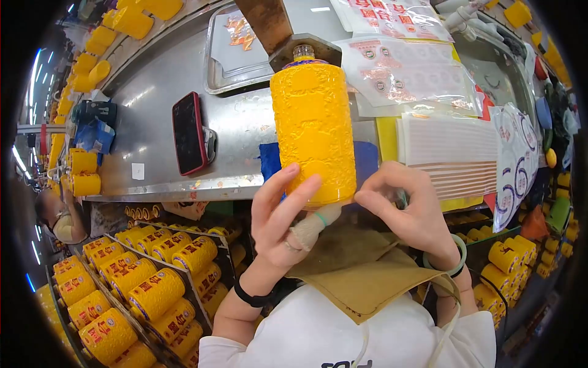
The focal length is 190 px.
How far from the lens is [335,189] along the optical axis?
0.629 feet

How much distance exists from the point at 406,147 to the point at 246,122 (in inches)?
10.98

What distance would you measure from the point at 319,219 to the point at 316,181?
0.038m

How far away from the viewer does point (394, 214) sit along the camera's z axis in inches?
6.97

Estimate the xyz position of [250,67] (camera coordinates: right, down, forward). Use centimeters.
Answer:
(-9.8, -22.0, 31.9)

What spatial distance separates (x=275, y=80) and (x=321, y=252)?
29.9 centimetres

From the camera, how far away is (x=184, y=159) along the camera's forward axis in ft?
1.086

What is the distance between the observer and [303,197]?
0.558 feet

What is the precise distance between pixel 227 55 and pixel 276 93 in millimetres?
251

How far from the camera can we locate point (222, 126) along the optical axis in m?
0.333

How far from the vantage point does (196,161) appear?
12.67 inches

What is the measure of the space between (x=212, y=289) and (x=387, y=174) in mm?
658

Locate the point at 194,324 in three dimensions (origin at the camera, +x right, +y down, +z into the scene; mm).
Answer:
(-312, 431, 360)

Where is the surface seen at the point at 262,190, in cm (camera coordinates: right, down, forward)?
(-3.8, 1.2, 18.6)

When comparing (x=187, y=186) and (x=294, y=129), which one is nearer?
(x=294, y=129)

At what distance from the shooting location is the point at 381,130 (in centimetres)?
28.6

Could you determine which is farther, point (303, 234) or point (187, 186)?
point (187, 186)

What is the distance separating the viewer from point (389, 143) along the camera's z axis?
11.17 inches

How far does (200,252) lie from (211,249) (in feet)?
0.164

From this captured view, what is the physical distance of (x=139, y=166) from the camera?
1.266 ft
